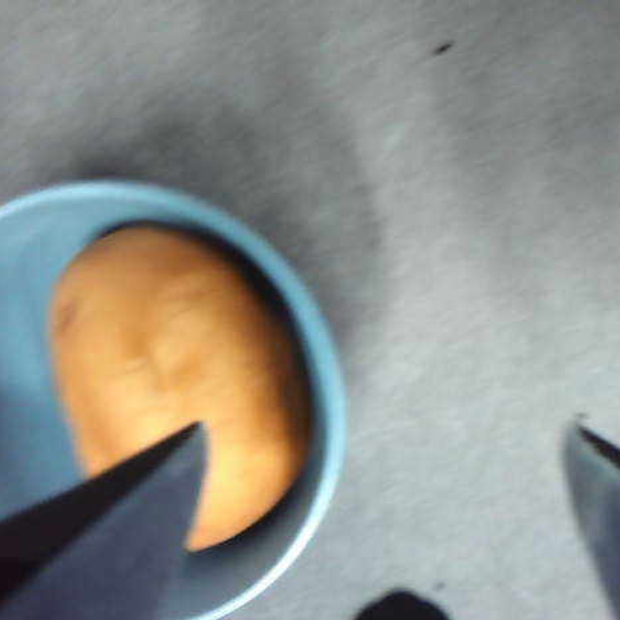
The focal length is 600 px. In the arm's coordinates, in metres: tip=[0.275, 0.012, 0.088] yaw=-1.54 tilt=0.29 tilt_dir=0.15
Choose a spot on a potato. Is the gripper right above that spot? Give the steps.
Potato: at (176, 375)
Where the gripper would land: (399, 373)
Error right in the picture ≈ -0.057 m
Error up in the picture ≈ 0.009 m
Picture right, in the arm's axes = (cos(yaw), sin(yaw)) = (cos(-1.54), sin(-1.54)) = (0.031, -1.000)
Picture up, in the arm's axes = (-sin(yaw), cos(yaw)) = (1.000, 0.031)
Move = error right * picture right + error up * picture up = -0.057 * (0.031, -1.000) + 0.009 * (1.000, 0.031) = (0.007, 0.057) m
Goal = tip + move = (0.275, 0.012) + (0.007, 0.057) = (0.282, 0.069) m
Length of the move = sqrt(0.007^2 + 0.057^2) = 0.057 m
Lined up (within 0.02 m)? 0.057 >= 0.02, so no
